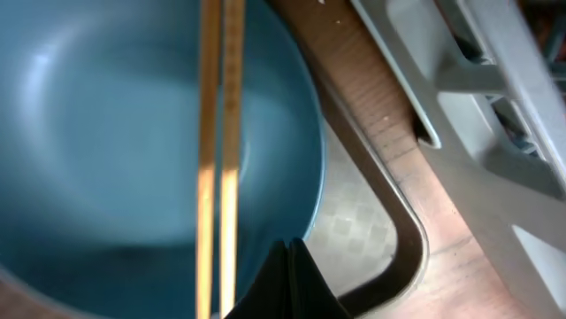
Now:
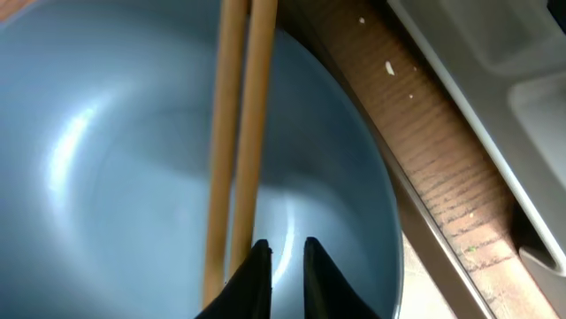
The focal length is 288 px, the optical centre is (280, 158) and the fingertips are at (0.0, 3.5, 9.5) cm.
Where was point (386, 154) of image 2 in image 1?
[320, 75]
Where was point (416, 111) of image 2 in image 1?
[344, 34]
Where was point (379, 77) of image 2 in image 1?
[313, 6]
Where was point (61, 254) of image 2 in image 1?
[45, 183]
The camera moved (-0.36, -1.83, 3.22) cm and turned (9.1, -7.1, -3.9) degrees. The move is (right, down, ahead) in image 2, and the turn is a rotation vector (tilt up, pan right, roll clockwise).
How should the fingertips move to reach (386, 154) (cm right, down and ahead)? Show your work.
Match in image 1: (320, 75)
Lens distortion: small
Without the rotation = (320, 75) rotated by (-9.1, 7.1, 3.9) degrees = (359, 125)
Parallax in y = 125 - 154 = -29 px
Pixels from centre = 125 - 158 = -33 px
Depth = (focal length × move down - pixels from centre × move ahead) / parallax = (288 × (-1.83) - (-33) × 3.22) / (-29) = (-527.04 - (-106.26)) / (-29) = -420.78 / (-29) = 14.5 cm
Right of the camera = (x - centre x) × depth / focal length = (386 - 280) × 14.5 / 288 = 5.3 cm
Down from the camera = (y - centre y) × depth / focal length = (154 - 158) × 14.5 / 288 = -0.2 cm
Offset = (right, down, depth) - fingertips = (5.3, -0.2, 14.5) - (0.0, 3.5, 9.5) = (5.3, -3.7, 5.0) cm
If I closed now, would that point be between the fingertips? no
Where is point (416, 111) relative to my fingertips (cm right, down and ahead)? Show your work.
Match in image 1: (344, 34)
Lens distortion: small
Without the rotation = (344, 34) rotated by (-9.1, 7.1, 3.9) degrees = (385, 87)
Parallax in x = 385 - 416 = -31 px
Pixels from centre = 385 - 280 = 105 px
Depth = (focal length × move right - pixels from centre × move ahead) / parallax = (288 × (-0.36) - 105 × 3.22) / (-31) = (-103.68 - 338.1) / (-31) = -441.78 / (-31) = 14.3 cm
Right of the camera = (x - centre x) × depth / focal length = (416 - 280) × 14.3 / 288 = 6.8 cm
Down from the camera = (y - centre y) × depth / focal length = (111 - 158) × 14.3 / 288 = -2.3 cm
Offset = (right, down, depth) - fingertips = (6.8, -2.3, 14.3) - (0.0, 3.5, 9.5) = (6.8, -5.8, 4.8) cm
If I closed now, would that point be between the fingertips? no
